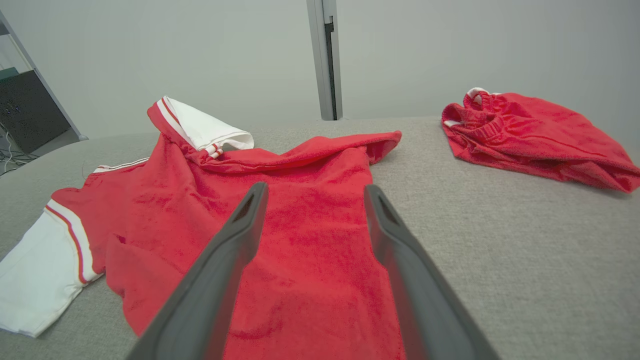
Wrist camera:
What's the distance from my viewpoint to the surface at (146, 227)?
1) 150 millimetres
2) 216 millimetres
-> 2)
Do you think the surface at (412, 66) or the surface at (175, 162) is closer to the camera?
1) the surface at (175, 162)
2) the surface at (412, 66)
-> 1)
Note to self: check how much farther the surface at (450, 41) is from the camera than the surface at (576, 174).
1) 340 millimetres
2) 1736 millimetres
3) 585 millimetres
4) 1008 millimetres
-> 1)
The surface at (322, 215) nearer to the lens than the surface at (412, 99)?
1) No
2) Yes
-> 2)
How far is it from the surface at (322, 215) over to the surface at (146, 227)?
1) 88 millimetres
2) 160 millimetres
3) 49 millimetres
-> 2)
